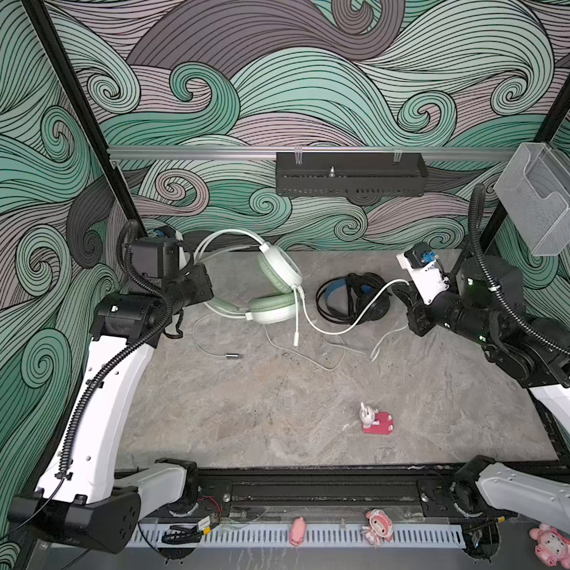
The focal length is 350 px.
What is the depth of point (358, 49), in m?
0.806
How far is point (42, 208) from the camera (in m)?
0.764
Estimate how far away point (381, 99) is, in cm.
89.3
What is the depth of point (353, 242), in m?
1.260
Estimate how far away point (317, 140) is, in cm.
97.6
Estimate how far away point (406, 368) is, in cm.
96.1
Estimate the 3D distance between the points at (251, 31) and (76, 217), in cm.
62.2
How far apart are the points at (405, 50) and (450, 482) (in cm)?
99.1
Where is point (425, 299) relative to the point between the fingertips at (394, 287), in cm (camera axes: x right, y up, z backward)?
2.1, -1.7, 10.3
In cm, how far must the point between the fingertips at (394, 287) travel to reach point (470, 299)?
19.2
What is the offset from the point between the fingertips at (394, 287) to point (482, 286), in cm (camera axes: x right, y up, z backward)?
5.5, 0.4, 20.5
